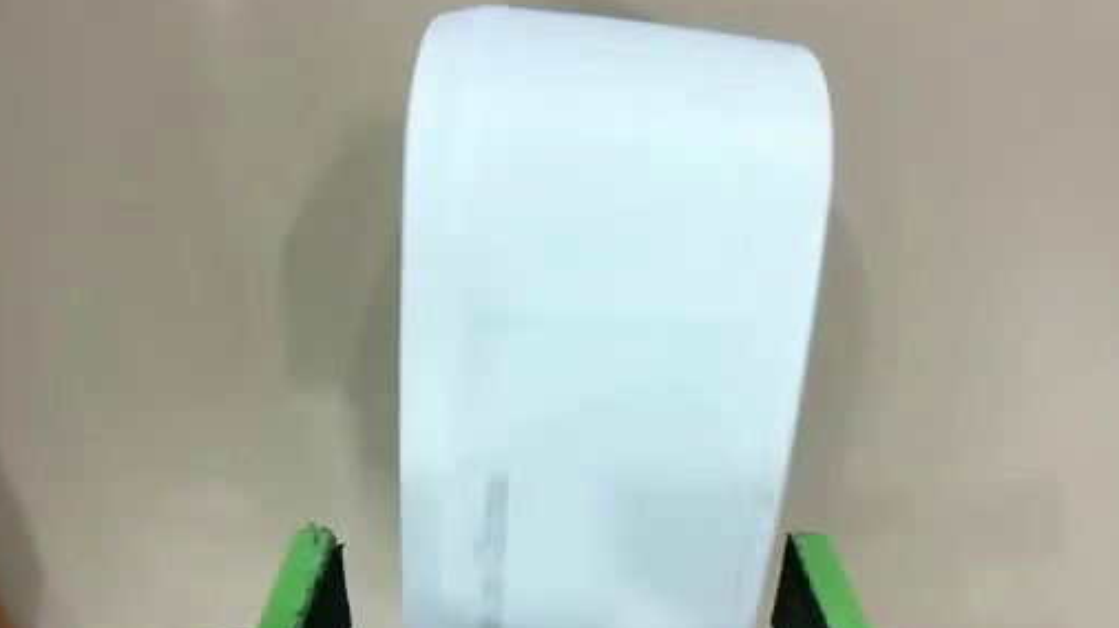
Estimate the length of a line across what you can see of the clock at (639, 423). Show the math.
True size ≈ 4.4 cm
Edge pixels: (399, 416), (795, 429)
Size in the image = √((795 − 399)² + (429 − 416)²) = 396 px
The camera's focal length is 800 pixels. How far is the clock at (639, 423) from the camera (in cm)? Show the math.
Distance = focal length × true size ÷ size in the image = 800 × 4.4 ÷ 396 = 8.9 cm
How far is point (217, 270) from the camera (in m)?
0.159
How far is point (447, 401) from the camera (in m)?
0.086
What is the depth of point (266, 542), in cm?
18.0
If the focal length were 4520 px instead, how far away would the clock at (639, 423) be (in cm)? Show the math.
Distance = focal length × true size ÷ size in the image = 4520 × 4.4 ÷ 396 = 50.2 cm
